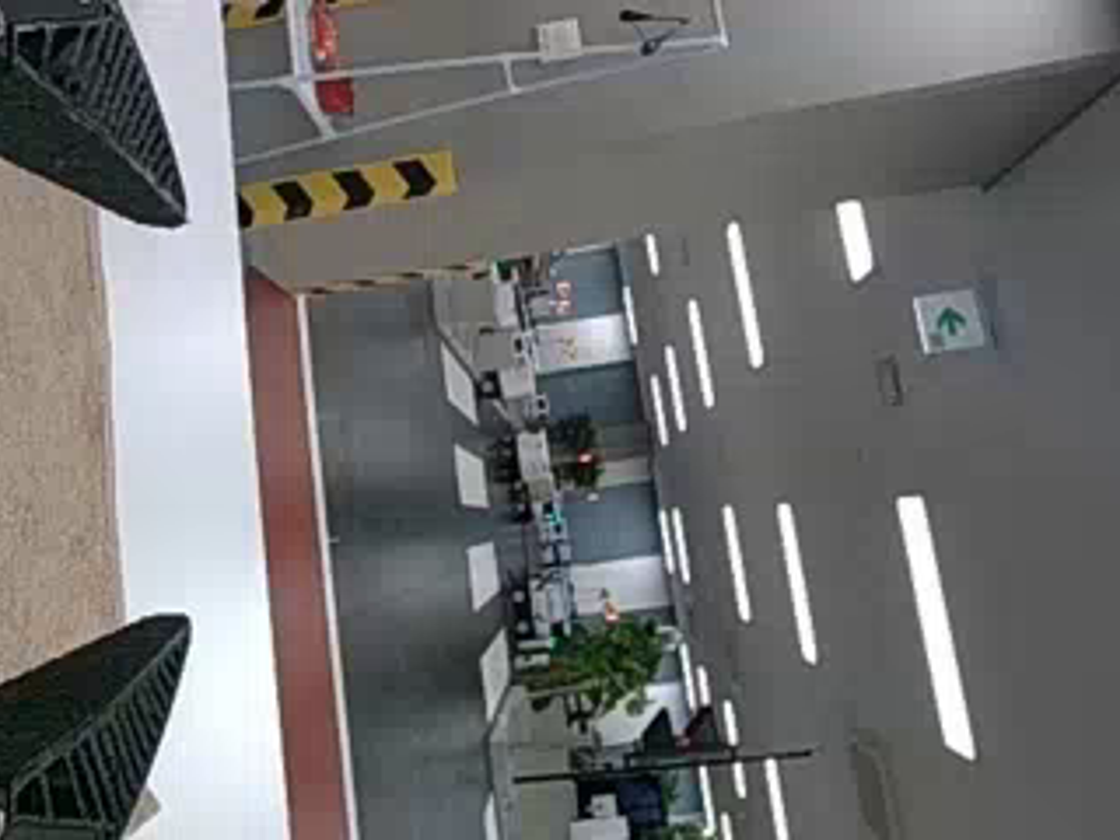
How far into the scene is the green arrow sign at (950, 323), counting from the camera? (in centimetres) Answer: Estimated at 287.5 centimetres.
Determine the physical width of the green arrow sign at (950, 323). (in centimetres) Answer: roughly 23.3 centimetres
